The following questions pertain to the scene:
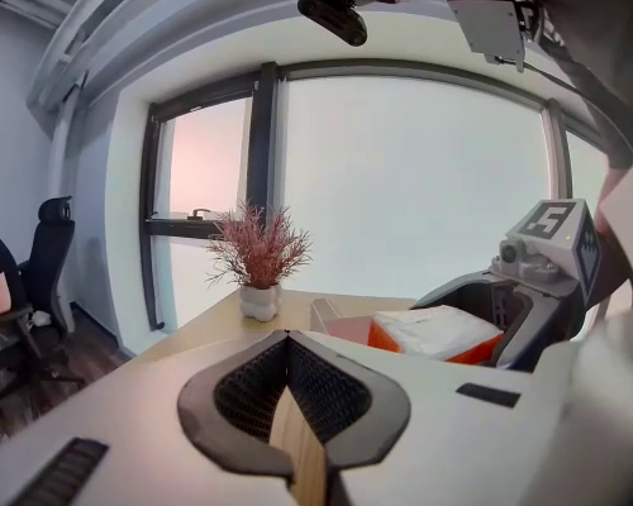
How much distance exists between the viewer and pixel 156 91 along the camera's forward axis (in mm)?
699

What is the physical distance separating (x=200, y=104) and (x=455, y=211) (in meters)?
1.486

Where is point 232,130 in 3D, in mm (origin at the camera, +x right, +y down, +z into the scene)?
(-445, -674, 859)

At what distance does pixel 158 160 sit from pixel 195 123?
383mm

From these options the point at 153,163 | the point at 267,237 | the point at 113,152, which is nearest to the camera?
the point at 267,237

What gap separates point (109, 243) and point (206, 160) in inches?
32.38

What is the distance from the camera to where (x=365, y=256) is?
3.038 ft

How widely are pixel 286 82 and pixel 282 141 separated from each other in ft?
1.145

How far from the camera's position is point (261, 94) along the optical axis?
0.733m

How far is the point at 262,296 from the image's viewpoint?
421mm

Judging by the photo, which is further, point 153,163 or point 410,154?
point 153,163

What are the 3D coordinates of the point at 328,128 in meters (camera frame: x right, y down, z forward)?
(0.076, -0.607, 0.833)

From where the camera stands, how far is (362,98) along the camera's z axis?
30.71 inches

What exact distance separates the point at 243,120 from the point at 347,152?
0.579 m

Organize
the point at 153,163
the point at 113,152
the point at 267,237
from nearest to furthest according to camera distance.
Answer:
1. the point at 267,237
2. the point at 113,152
3. the point at 153,163

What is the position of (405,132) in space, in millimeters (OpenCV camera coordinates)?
(443, -560, 790)

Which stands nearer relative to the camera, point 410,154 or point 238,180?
point 410,154

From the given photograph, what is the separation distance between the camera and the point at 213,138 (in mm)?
885

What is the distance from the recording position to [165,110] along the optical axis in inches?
32.25

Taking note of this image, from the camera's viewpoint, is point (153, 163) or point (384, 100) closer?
point (384, 100)

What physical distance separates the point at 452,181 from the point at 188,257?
5.081 ft

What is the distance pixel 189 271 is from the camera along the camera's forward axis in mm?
1086

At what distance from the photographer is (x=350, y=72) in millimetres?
738
